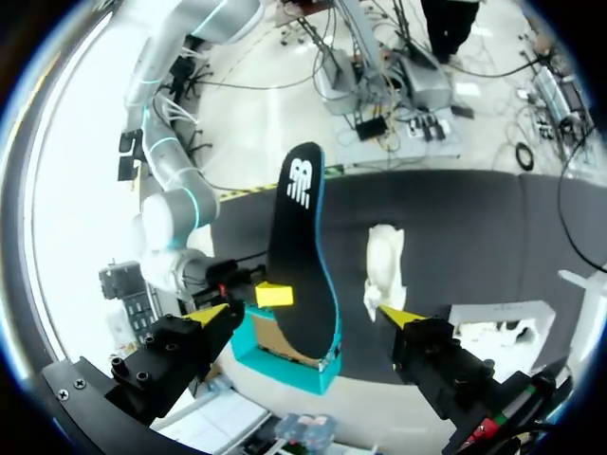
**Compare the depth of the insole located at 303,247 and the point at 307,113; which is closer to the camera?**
the insole located at 303,247

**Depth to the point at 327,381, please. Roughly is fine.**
~51 cm

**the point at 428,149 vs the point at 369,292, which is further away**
the point at 428,149

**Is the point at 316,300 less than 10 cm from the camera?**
no

